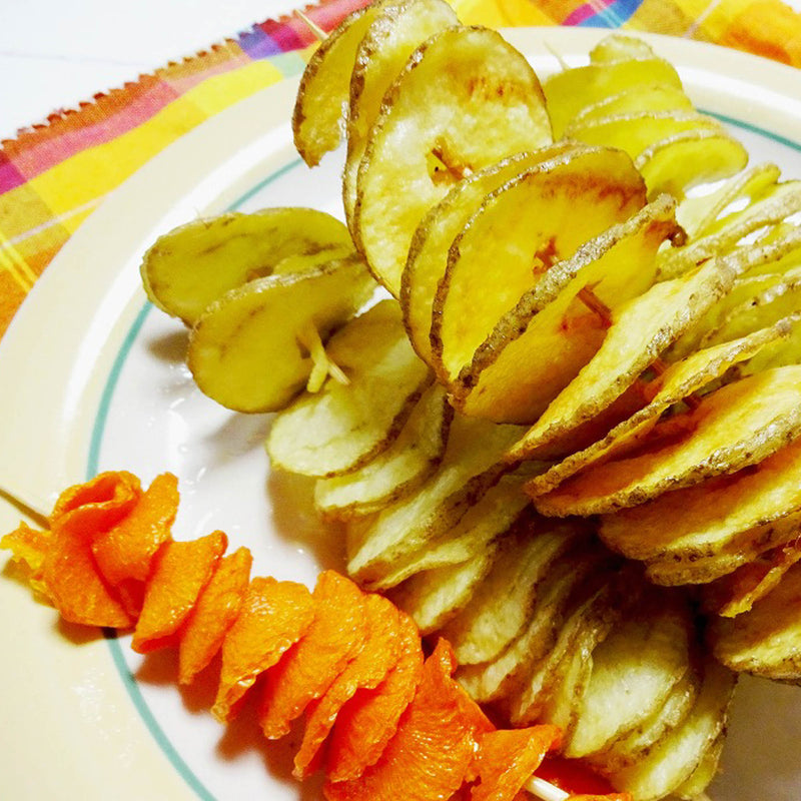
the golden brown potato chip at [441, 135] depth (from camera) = 29 cm
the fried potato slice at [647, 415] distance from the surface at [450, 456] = 6 cm
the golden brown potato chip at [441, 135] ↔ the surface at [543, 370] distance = 6 cm
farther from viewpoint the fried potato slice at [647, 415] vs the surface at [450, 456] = The surface at [450, 456]
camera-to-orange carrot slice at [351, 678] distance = 29 cm
